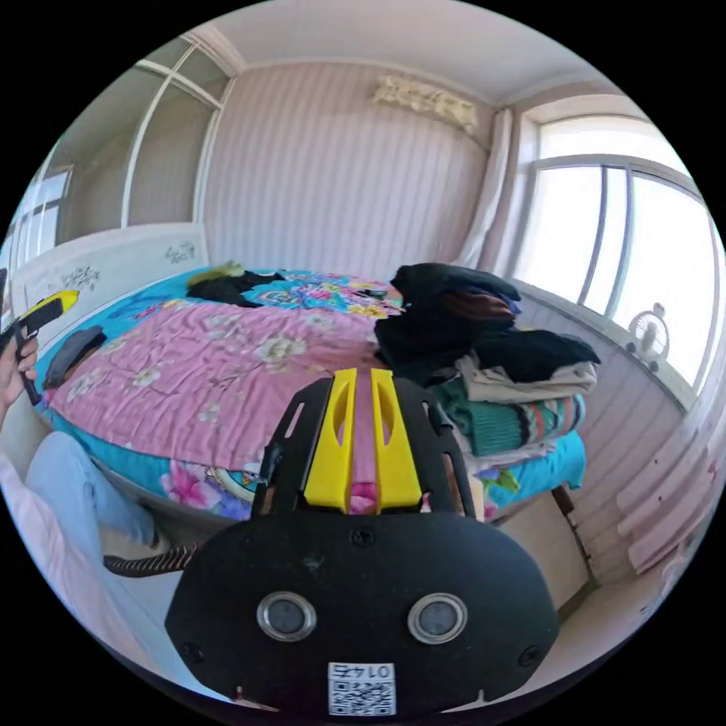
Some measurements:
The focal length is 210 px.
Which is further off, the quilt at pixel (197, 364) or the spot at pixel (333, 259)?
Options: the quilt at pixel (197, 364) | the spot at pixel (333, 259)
the spot at pixel (333, 259)

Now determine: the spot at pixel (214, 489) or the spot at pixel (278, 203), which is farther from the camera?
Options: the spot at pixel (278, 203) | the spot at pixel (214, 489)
the spot at pixel (278, 203)

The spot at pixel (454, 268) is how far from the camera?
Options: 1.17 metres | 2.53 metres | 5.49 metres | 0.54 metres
0.54 metres

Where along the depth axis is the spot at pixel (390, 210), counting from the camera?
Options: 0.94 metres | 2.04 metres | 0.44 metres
2.04 metres

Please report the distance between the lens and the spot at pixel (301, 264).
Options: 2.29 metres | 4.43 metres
2.29 metres

